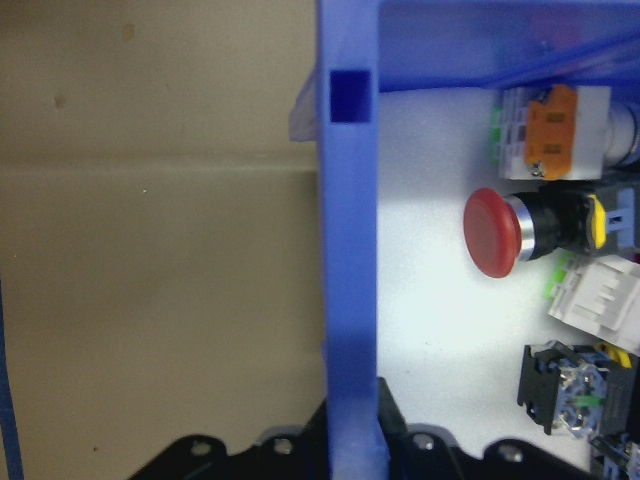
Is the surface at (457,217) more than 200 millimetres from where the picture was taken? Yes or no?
yes
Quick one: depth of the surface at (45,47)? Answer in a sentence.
It's roughly 255 millimetres from the lens.
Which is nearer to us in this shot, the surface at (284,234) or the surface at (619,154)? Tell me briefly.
The surface at (619,154), by the look of it.
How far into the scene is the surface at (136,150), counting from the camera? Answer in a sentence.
That's 264 millimetres.
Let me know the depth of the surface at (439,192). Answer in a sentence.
That's 253 millimetres.
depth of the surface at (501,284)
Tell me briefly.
Approximately 264 millimetres.
